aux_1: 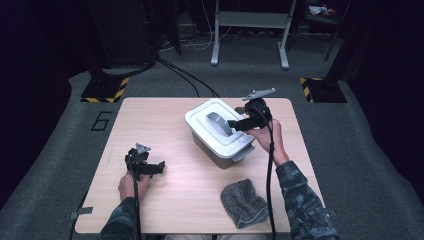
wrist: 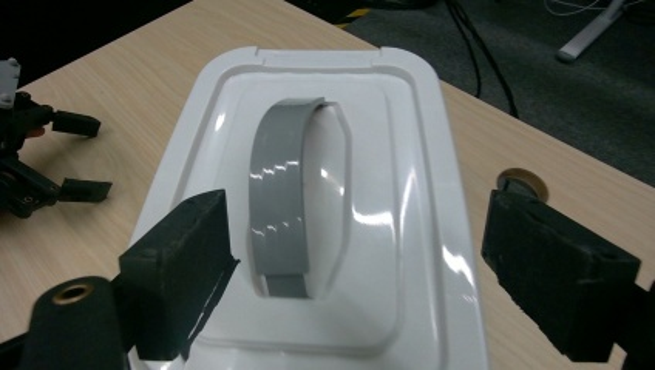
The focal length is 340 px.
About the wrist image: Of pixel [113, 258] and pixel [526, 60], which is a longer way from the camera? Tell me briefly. Pixel [526, 60], I'd say.
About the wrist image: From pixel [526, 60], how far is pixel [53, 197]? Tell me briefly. It comes to 162.8 cm.
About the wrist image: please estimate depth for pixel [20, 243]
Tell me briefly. 31.4 cm or so.
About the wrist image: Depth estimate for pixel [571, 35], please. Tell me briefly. Estimated at 146.8 cm.
